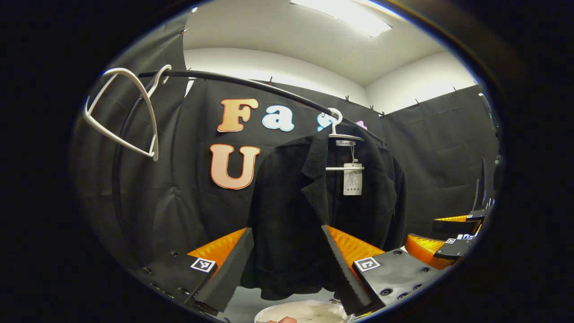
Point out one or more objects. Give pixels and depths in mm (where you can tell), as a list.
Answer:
- white laundry hamper [300, 312]
- black jacket [323, 215]
- curved black rail [251, 83]: 246 mm
- empty white hanger [130, 116]

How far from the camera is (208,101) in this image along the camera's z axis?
0.802m

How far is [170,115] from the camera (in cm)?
66.6

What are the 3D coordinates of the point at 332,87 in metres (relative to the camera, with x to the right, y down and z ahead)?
(0.635, -1.202, 1.670)

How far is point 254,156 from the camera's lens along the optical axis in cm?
82.2

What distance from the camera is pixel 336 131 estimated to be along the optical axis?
0.346m

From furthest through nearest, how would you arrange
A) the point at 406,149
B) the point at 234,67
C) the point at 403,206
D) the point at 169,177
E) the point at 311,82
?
the point at 311,82 > the point at 234,67 > the point at 406,149 > the point at 169,177 > the point at 403,206

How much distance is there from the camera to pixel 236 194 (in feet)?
2.602

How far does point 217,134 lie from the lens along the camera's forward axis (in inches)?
31.81

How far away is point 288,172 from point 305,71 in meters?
1.925

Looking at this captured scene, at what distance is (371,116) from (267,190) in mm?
1462

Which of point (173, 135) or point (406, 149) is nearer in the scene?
point (173, 135)

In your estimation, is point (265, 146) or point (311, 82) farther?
point (311, 82)

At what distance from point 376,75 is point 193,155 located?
2801 millimetres

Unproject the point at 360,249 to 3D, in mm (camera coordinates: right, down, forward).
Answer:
(61, 80, 87)

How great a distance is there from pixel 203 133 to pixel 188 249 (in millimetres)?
902

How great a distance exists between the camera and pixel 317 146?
0.990 feet

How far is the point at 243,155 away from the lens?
2.686 feet
